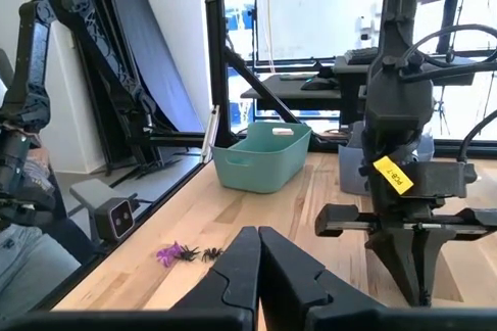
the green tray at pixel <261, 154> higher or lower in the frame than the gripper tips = Higher.
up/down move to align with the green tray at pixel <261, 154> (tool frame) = 8.6 cm down.
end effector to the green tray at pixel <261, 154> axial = 41.6 cm.
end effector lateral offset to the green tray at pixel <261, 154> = 4.0 cm to the right.
